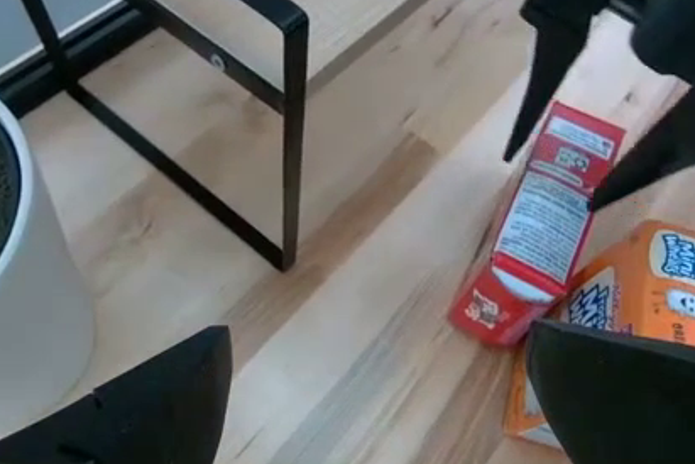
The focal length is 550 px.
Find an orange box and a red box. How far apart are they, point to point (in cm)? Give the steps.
Orange box: at (658, 290), depth ≈ 20.2 cm
Red box: at (516, 288), depth ≈ 25.7 cm
Offset across the image ≈ 3.4 cm
Depth offset = 25.7 - 20.2 = 5.5 cm
Straight-line distance = sqrt(offset across the image^2 + depth offset^2) = sqrt(3.4^2 + 5.5^2) = 6.5 cm
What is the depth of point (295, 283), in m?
0.327
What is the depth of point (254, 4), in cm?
17.4
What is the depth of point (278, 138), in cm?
37.2
